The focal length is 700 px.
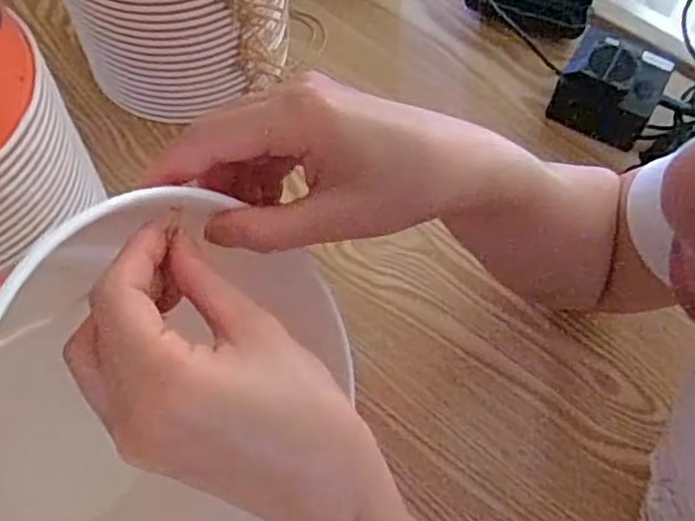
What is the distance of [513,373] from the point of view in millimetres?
479

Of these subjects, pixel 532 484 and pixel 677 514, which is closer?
pixel 677 514

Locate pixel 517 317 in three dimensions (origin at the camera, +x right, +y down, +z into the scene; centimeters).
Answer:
(12.2, 4.1, 49.9)

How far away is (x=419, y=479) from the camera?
442mm

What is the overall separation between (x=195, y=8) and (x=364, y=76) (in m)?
0.16

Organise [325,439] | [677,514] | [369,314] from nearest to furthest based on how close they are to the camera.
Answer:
[325,439] < [677,514] < [369,314]

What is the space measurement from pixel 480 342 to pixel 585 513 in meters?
0.13

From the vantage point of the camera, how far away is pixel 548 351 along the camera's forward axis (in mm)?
488

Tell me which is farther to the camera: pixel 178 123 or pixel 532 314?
pixel 178 123

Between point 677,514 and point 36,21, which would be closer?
point 677,514

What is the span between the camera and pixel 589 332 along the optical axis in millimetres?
495

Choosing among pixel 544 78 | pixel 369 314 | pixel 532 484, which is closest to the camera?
pixel 532 484

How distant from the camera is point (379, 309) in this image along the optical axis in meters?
0.50

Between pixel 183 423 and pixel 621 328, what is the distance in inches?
14.60

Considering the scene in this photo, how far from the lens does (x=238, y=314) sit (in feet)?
0.81

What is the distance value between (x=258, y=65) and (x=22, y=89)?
0.20 meters

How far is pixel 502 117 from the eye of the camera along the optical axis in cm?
58.5

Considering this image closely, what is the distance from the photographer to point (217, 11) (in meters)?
0.49

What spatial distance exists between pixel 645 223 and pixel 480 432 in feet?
0.56

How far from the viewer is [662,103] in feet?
1.85

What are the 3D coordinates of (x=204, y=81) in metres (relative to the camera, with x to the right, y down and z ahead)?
(-0.111, -0.139, 0.546)

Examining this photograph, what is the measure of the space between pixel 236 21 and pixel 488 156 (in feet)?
0.88

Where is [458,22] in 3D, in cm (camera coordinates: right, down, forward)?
(10.1, -21.8, 63.7)
